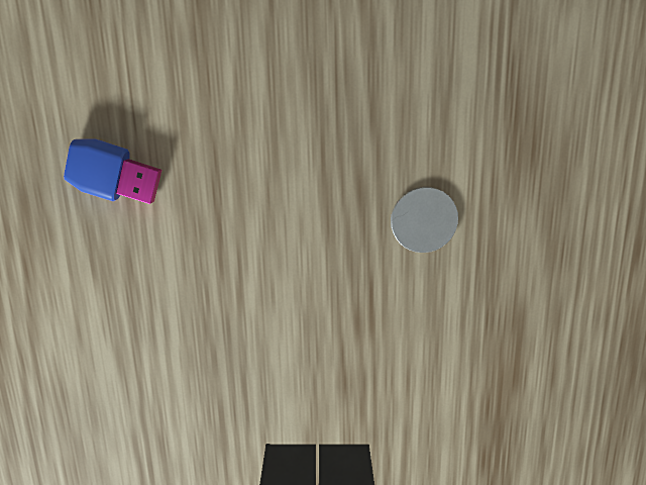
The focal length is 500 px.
Q1. Camera distance of the plug @ [109, 172]?
A1. Looks like 0.166 metres.

Q2. From the camera's point of view, is the coin @ [424, 219] more than 0.11 metres away?
A2. Yes.

Q3. Kindly provide the distance between the coin @ [424, 219] and pixel [359, 282].
A3. Straight line: 0.033 metres.

Q4. Can you tell how far pixel [642, 82] is from the camera?
A4. 0.168 metres or so.

Q5. How far is the plug @ [109, 172] located from pixel [475, 143]?
A5. My estimate is 0.125 metres.

